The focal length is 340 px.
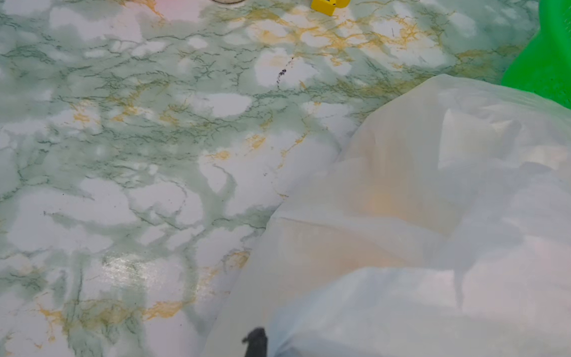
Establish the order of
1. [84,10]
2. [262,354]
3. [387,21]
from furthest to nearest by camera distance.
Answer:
[387,21]
[84,10]
[262,354]

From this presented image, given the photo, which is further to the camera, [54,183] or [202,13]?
[202,13]

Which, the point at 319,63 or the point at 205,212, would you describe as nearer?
the point at 205,212

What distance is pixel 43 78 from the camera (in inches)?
10.75

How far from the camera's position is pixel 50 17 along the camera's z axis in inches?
11.38

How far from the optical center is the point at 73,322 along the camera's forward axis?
0.23m

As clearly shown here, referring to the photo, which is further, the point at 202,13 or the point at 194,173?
the point at 202,13

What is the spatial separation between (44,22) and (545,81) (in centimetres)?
44.5

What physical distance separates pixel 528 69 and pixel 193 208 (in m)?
0.32

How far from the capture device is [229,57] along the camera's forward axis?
1.027ft

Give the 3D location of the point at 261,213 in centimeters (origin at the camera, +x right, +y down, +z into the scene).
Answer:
(-2.0, 2.6, 28.0)

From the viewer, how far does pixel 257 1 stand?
13.26 inches

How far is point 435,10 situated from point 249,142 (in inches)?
10.22

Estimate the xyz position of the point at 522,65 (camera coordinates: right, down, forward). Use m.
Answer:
(0.216, -0.098, 0.321)

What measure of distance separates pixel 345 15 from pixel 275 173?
0.604 feet

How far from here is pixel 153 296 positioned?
0.25 m

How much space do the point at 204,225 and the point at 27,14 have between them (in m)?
0.25

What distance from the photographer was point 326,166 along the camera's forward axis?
11.70 inches

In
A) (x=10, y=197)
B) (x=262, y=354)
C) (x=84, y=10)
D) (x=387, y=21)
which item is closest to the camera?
(x=262, y=354)

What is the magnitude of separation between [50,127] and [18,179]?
0.149 feet

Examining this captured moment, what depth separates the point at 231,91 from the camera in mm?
305

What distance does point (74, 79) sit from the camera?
0.912 ft

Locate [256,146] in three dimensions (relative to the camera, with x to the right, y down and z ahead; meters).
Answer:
(-0.026, -0.028, 0.295)
